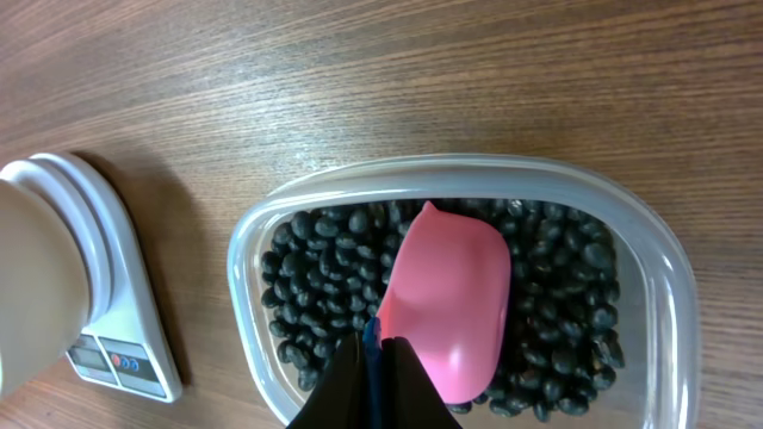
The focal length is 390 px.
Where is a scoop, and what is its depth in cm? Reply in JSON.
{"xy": [446, 297], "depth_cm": 13.0}
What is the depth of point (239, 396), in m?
0.306
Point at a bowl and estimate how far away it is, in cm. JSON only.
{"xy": [388, 176], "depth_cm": 12.5}
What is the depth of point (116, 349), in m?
0.330
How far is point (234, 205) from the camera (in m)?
0.256
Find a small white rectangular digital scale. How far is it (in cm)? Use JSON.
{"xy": [121, 356], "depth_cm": 33.1}
